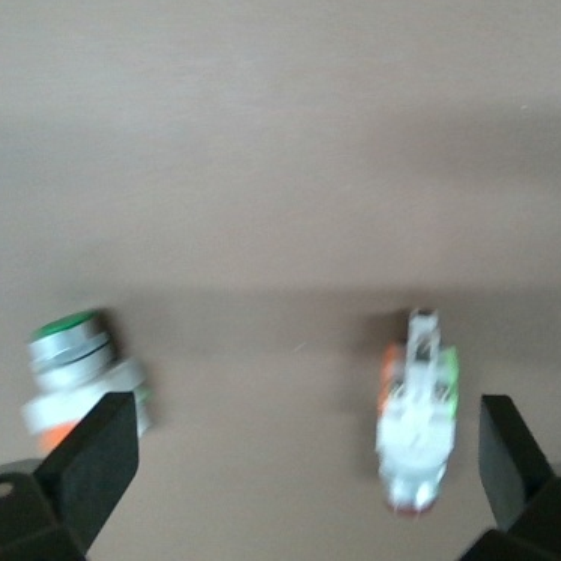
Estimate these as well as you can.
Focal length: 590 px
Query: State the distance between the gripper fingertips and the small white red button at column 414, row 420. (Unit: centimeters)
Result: The small white red button at column 414, row 420 sits 8.6 centimeters from the gripper's fingertips.
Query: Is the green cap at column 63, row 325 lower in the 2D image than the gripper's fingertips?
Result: No.
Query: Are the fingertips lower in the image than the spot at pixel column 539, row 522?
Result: No.
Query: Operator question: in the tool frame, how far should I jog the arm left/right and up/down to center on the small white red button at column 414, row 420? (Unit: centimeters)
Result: The in-plane displacement from the gripper axis to the small white red button at column 414, row 420 amounts to 3.9 centimeters to the right and 3.1 centimeters down.
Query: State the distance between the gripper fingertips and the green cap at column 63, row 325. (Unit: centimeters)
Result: The green cap at column 63, row 325 sits 15.3 centimeters from the gripper's fingertips.
